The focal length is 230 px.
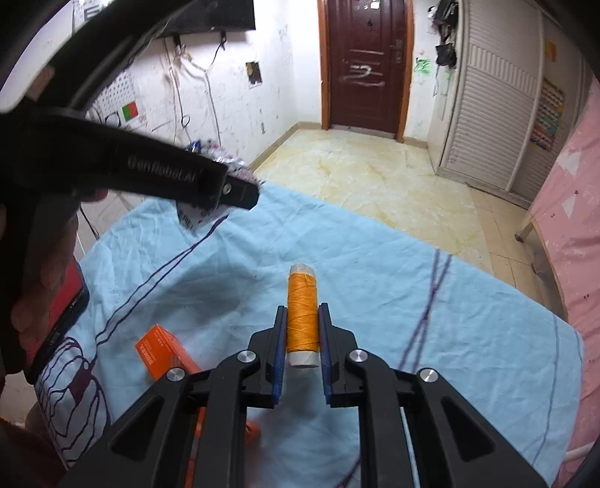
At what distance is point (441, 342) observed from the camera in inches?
4.96

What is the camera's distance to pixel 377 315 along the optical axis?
5.66 inches

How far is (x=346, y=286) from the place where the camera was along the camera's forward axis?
15.9 cm

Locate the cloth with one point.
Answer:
(468,337)

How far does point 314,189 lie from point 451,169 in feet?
4.04

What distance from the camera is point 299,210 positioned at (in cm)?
21.2

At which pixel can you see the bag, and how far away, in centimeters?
[242,170], 13.0 centimeters

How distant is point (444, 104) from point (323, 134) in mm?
1296

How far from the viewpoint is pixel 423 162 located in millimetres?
1802

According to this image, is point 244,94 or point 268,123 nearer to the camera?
point 244,94

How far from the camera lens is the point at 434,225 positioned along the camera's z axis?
1.27 metres

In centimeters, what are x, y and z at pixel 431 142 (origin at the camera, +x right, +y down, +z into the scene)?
(128.2, -110.7, 179.3)

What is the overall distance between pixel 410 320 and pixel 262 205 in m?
0.17

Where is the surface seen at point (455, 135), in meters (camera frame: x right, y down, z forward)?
(1.222, -0.953, 1.331)

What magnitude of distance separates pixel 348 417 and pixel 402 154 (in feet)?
7.45

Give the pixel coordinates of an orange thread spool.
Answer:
(302, 311)

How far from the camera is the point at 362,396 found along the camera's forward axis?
2.45 inches

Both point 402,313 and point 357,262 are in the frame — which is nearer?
point 402,313

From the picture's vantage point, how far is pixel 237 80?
45.05 inches

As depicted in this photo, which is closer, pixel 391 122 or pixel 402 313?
pixel 402 313
